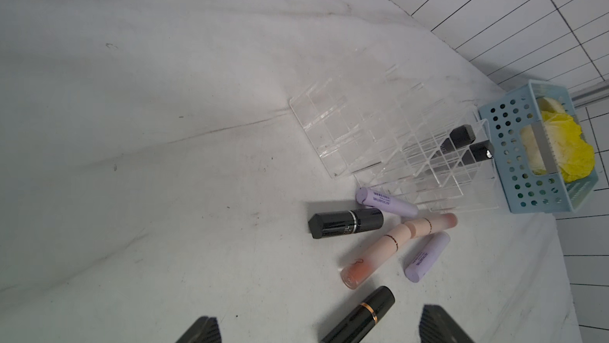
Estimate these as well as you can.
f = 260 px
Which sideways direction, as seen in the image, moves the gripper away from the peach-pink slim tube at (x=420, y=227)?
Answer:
left
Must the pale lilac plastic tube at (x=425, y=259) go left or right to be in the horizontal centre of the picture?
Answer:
left
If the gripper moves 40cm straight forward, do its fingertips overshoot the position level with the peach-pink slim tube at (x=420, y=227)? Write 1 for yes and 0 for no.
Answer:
1
